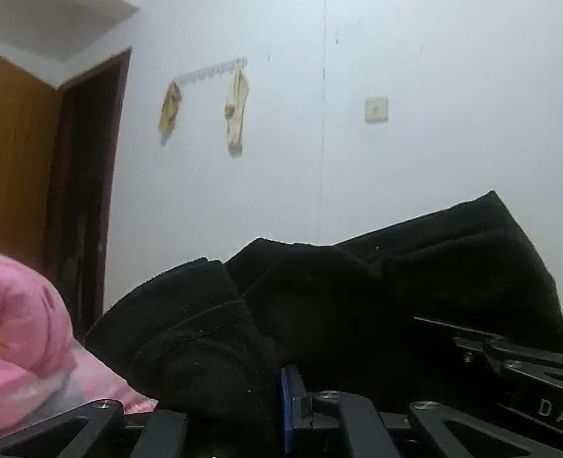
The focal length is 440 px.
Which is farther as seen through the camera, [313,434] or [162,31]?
[162,31]

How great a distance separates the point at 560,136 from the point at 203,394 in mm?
1328

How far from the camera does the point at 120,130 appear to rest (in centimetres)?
217.6

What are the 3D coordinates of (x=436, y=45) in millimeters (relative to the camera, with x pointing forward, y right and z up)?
(1318, 511, 617)

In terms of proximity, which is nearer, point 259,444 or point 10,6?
point 259,444

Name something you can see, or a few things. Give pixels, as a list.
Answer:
- black garment (412, 296)

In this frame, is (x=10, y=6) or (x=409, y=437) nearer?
(x=409, y=437)

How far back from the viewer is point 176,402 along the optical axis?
93 millimetres

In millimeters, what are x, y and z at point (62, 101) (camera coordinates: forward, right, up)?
(2599, -1440, 879)

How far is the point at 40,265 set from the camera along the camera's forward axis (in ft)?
8.114

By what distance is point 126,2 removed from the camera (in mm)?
2186

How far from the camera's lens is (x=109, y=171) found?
2180mm

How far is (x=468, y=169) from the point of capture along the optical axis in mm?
1229

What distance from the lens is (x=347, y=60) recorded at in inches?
58.61

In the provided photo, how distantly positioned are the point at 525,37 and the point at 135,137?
5.784ft

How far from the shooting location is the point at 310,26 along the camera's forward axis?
1592 mm

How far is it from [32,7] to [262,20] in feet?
6.006

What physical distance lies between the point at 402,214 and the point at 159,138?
1206 millimetres
